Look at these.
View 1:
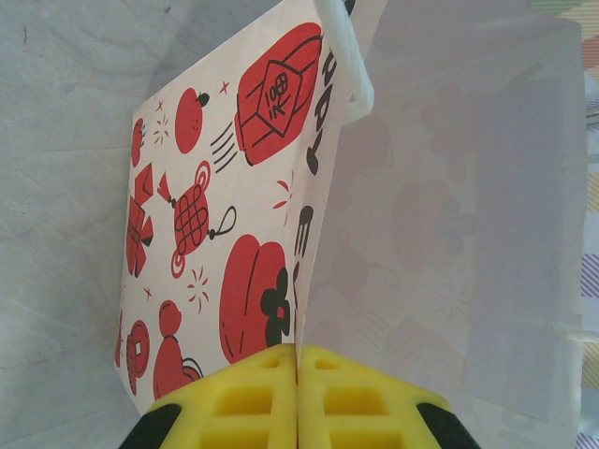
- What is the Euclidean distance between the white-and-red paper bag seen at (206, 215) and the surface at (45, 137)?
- roughly 7.5 in
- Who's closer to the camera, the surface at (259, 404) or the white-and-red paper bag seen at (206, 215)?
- the surface at (259, 404)
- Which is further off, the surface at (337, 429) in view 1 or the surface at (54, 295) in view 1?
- the surface at (54, 295) in view 1
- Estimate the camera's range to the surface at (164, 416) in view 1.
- roughly 2.3 in
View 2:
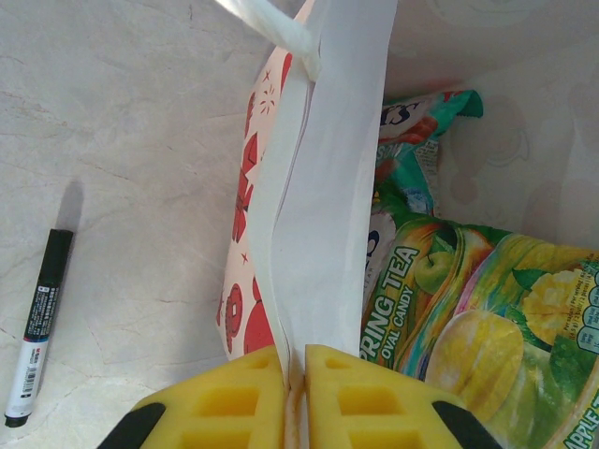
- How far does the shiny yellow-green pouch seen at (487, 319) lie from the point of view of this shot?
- roughly 5.9 in
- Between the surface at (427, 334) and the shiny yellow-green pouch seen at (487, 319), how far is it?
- roughly 1.0 in
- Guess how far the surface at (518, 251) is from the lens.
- roughly 6.4 in
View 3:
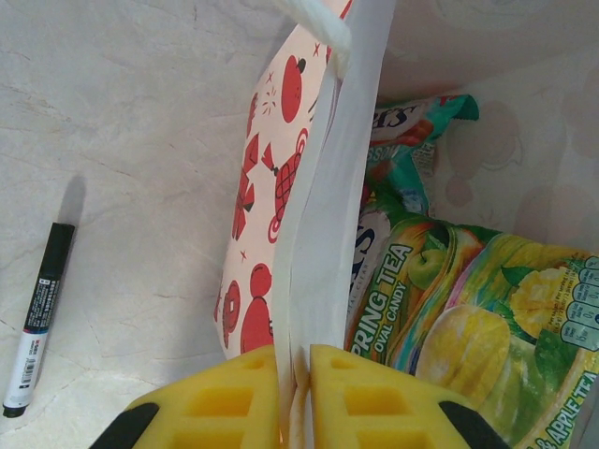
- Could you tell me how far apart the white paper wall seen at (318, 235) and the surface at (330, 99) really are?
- roughly 1.3 in
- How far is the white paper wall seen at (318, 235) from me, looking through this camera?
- roughly 3.7 in
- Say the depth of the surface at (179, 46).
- roughly 11.6 in
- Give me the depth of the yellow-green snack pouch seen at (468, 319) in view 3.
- roughly 6.2 in
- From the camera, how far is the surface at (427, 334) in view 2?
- roughly 6.5 in
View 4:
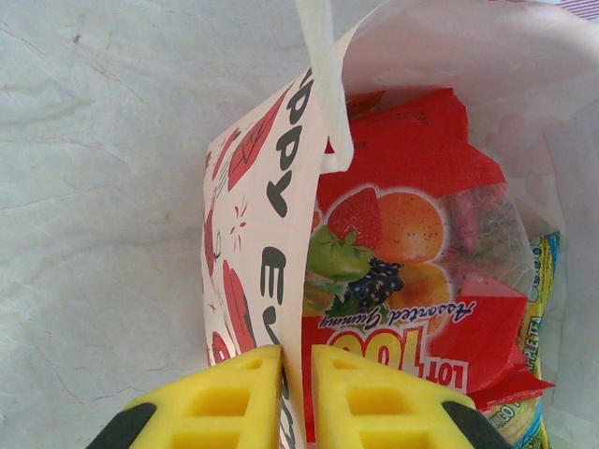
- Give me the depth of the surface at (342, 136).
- roughly 3.0 in
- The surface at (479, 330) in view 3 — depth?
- roughly 6.0 in
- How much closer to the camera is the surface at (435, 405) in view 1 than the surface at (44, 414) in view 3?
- 8.6 in
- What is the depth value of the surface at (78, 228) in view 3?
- roughly 11.1 in
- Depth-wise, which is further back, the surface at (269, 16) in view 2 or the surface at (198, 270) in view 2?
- the surface at (198, 270) in view 2
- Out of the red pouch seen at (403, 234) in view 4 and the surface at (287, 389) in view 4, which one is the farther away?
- the red pouch seen at (403, 234) in view 4
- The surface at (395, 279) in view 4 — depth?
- roughly 6.6 in
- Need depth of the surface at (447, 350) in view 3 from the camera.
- roughly 6.2 in
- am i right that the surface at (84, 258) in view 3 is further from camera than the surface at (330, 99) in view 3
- yes
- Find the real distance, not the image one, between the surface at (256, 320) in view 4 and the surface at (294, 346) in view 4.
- roughly 0.9 in
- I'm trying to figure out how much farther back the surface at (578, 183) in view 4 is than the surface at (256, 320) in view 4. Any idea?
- roughly 3.5 in
